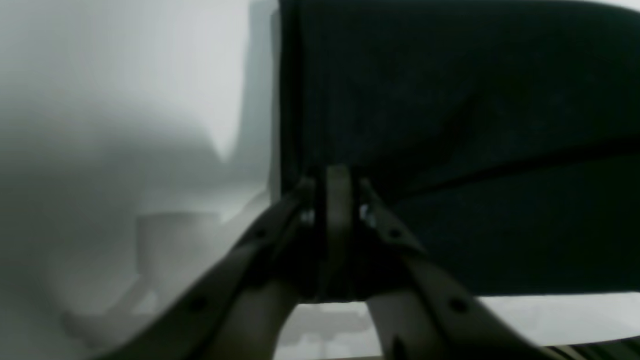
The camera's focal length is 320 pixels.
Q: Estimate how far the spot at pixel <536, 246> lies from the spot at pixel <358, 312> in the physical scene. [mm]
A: About 114 mm apart.
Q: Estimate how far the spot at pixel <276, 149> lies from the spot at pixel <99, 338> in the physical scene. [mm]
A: About 166 mm apart.
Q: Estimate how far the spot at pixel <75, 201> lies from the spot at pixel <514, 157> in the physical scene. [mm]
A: About 247 mm apart.
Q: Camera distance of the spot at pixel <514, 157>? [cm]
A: Estimated at 16.6 cm.
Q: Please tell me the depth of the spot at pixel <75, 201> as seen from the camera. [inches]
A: The spot at pixel <75, 201> sits about 7.3 in away.
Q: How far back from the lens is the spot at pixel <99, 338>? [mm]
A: 199 mm from the camera.
